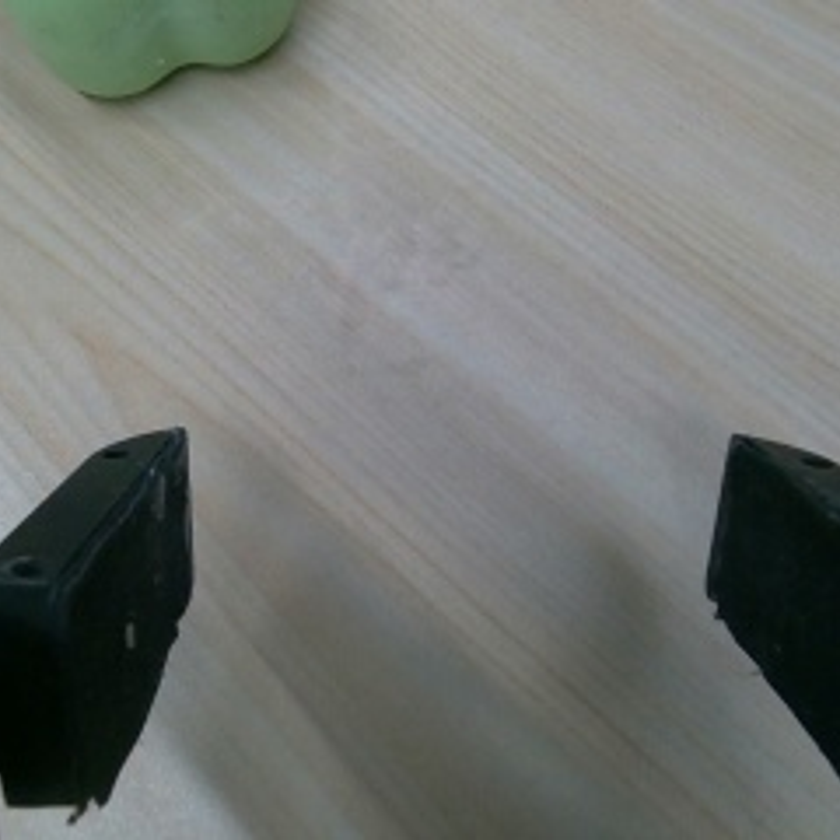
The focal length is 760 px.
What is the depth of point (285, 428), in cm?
12.8
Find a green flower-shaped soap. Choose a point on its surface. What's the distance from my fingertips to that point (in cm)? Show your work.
Where the fingertips would meet: pixel (436, 463), depth ≈ 11.2 cm
Green flower-shaped soap: pixel (152, 36), depth ≈ 13.1 cm
Forward = object depth - fingertip depth = 13.1 - 11.2 = 1.9 cm
Right of the fingertips ≈ -4.8 cm
Down from the fingertips ≈ -7.3 cm
Total distance = √(forward² + right² + down²) = √(1.9² + (-4.8)² + (-7.3)²) = 8.9 cm
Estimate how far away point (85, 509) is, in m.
0.073
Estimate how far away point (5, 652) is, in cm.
6.2
